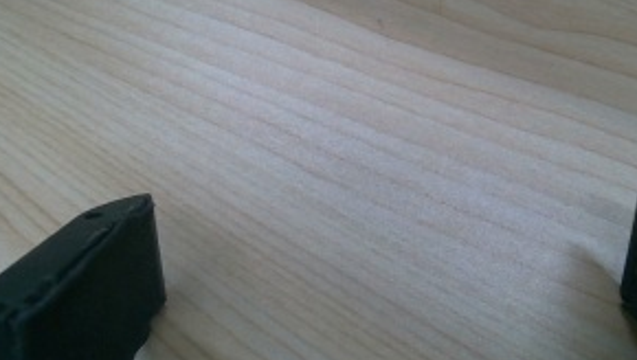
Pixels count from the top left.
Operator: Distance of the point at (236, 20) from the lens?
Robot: ~13.3 cm
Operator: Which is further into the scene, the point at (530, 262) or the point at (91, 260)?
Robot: The point at (530, 262)
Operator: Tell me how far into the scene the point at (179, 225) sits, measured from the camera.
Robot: ~10.8 cm
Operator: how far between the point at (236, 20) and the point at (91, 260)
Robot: ~8.7 cm
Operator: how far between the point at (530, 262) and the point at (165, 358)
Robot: ~7.7 cm
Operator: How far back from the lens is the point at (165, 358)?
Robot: ~9.6 cm
